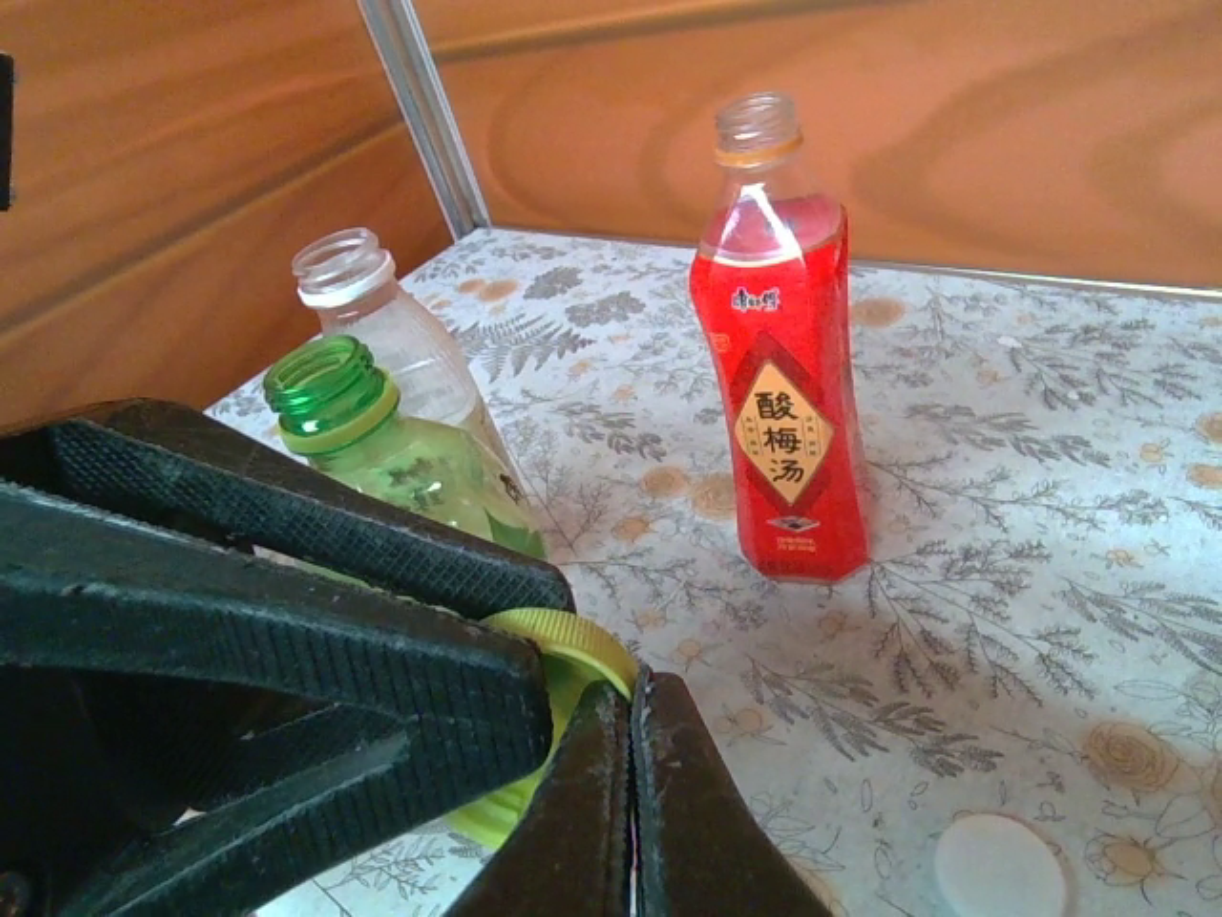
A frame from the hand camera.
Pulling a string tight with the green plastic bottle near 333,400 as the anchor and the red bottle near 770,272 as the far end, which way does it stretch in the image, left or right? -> Right
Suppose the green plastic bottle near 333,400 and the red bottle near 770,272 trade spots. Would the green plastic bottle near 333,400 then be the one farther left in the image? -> No
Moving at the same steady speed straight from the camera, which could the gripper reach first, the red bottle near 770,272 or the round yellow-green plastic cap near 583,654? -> The round yellow-green plastic cap
